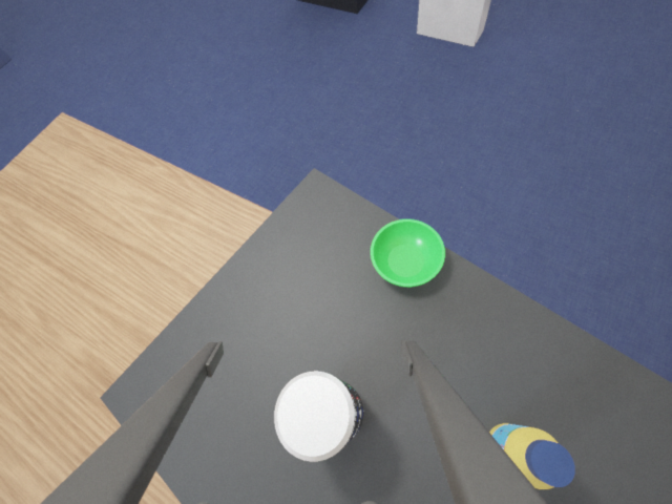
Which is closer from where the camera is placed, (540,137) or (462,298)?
(462,298)

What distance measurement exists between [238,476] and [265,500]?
3.8cm

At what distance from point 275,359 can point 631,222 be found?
1317 millimetres

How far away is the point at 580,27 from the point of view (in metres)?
1.540

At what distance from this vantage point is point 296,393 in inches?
11.13

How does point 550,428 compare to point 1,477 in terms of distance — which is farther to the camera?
point 1,477

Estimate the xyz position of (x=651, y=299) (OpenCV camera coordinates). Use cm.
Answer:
(96.4, 14.6, 104.9)

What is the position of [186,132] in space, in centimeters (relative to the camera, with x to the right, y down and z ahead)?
(-70.3, -56.0, 161.4)

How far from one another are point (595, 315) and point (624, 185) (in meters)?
0.507

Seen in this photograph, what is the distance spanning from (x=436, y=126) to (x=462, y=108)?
0.143 metres

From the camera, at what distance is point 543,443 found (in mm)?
263

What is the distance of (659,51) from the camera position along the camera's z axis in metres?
1.424

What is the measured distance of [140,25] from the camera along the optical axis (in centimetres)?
202.6

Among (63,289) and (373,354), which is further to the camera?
(63,289)

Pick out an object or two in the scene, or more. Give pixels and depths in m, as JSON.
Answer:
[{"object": "can", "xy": [317, 416], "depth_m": 0.274}, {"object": "bottle", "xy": [536, 455], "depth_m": 0.261}, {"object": "bowl", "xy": [407, 253], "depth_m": 0.445}]

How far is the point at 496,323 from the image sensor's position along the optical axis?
15.71 inches

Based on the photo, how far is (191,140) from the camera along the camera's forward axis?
5.218ft

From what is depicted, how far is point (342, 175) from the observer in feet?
4.569
